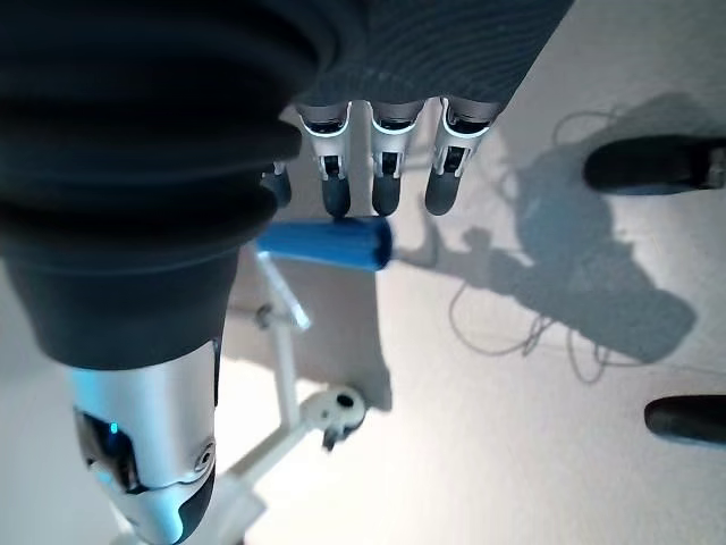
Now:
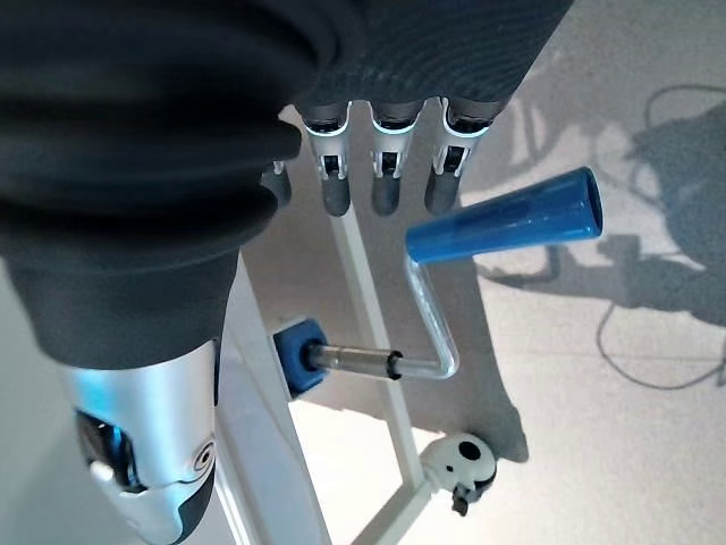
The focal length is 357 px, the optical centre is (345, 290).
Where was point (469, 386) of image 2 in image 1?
[353, 347]
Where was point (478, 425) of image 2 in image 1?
[356, 380]
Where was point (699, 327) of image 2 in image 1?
[520, 309]
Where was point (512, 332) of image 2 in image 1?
[392, 302]
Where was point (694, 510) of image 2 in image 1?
[504, 453]
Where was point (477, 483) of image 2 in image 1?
[345, 428]
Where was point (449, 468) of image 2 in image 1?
[325, 414]
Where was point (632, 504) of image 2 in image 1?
[461, 447]
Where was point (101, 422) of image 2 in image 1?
on the gripper
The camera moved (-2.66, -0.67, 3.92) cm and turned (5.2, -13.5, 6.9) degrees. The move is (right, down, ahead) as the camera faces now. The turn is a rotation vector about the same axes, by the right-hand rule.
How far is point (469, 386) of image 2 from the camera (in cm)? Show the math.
Match in image 1: (353, 347)
Lens distortion: small
Without the rotation = (353, 347) rotated by (-5.2, 13.5, -6.9) degrees = (449, 377)
Shift in x = 449 − 469 = -20 px
Pixels from centre = 449 − 345 = 104 px
Depth = (focal length × move right − pixels from centre × move ahead) / shift = (357 × (-2.66) − 104 × 3.92) / (-20) = (-949.62 − 407.68) / (-20) = -1357.3 / (-20) = 67.9 cm
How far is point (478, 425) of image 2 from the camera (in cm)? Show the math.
Match in image 1: (356, 380)
Lens distortion: small
Without the rotation = (356, 380) rotated by (-5.2, 13.5, -6.9) degrees = (458, 412)
Shift in x = 458 − 478 = -20 px
Pixels from centre = 458 − 345 = 113 px
Depth = (focal length × move right − pixels from centre × move ahead) / shift = (357 × (-2.66) − 113 × 3.92) / (-20) = (-949.62 − 442.96) / (-20) = -1392.58 / (-20) = 69.6 cm
